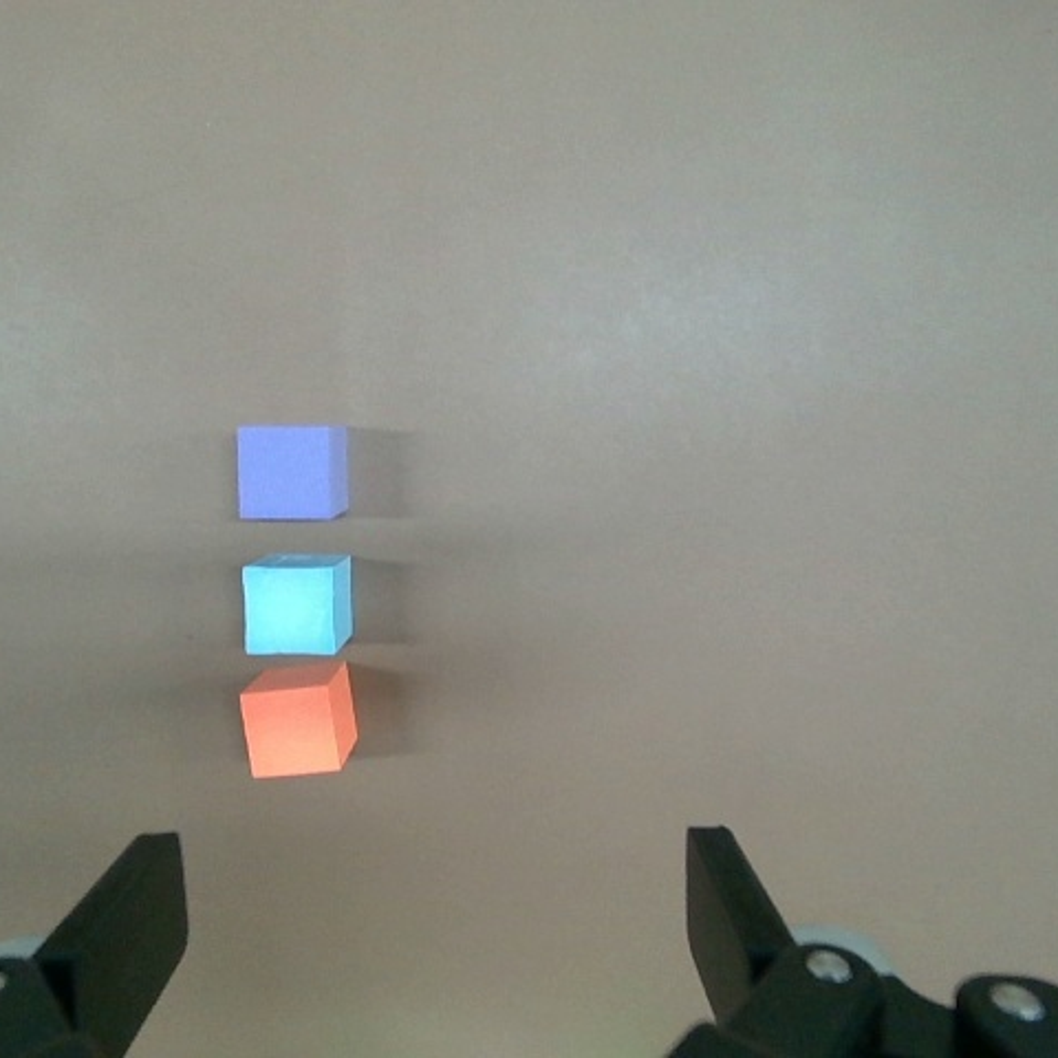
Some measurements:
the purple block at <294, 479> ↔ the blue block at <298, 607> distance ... 8.7 cm
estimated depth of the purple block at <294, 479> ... 56.3 cm
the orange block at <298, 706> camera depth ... 58.8 cm
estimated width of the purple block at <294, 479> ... 7.2 cm
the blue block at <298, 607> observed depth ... 57.9 cm
